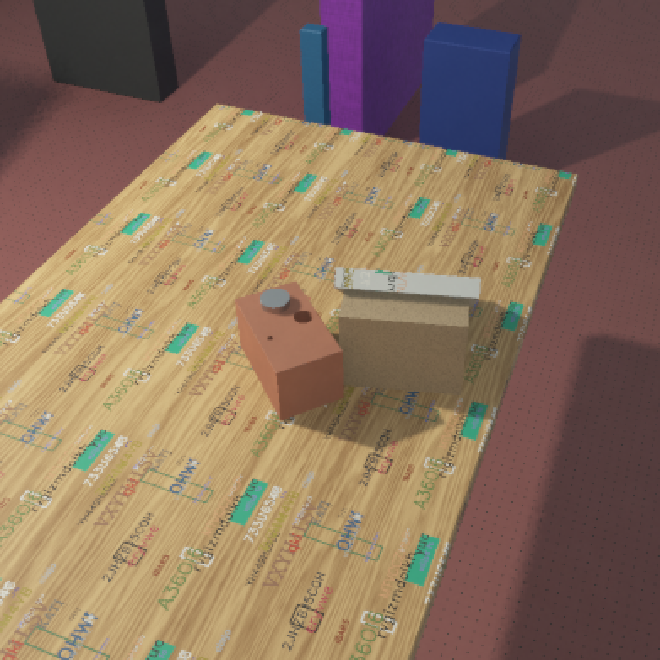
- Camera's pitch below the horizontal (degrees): 43
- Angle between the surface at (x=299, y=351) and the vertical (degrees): 90
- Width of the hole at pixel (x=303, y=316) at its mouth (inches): 1
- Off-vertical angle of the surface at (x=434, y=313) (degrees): 90
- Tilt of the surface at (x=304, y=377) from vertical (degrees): 0
